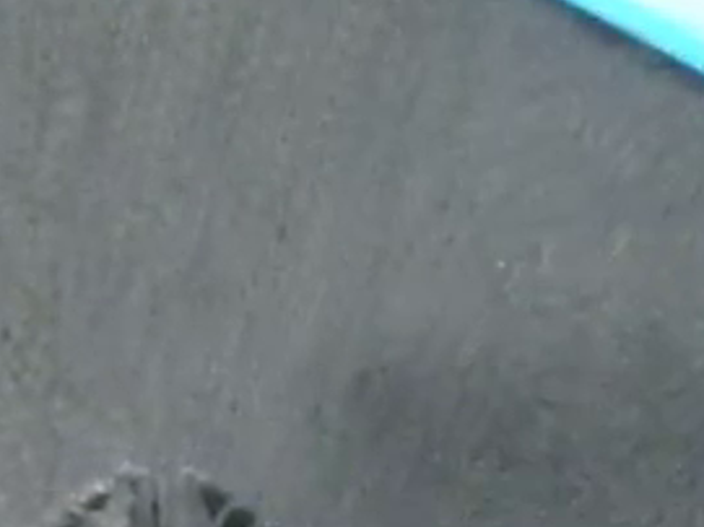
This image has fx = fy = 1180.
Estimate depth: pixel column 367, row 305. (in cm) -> 17.4
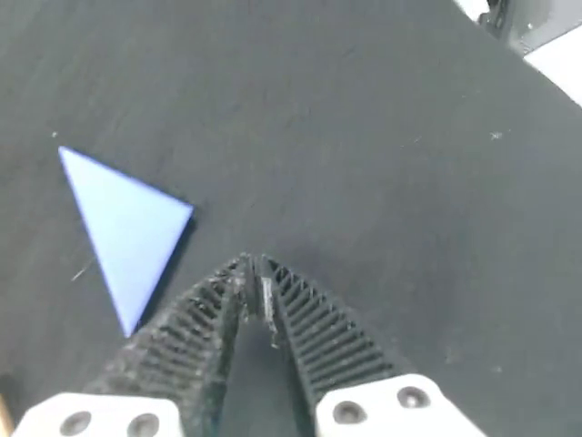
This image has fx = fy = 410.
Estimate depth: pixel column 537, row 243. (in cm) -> 21.5
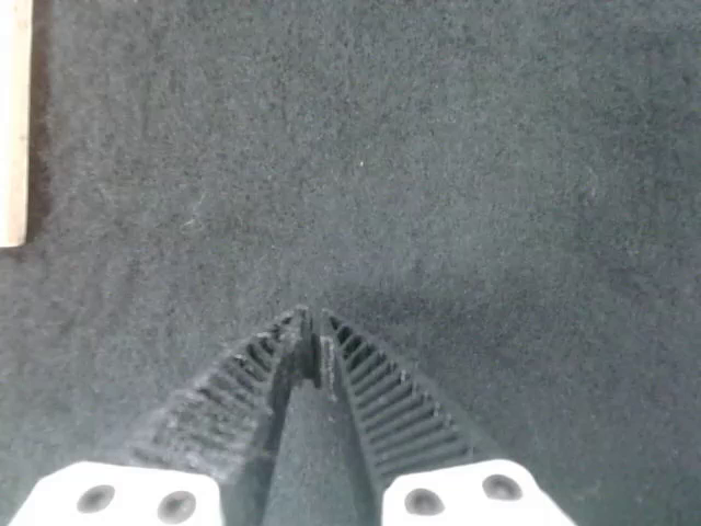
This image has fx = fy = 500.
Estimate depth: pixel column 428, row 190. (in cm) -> 15.4
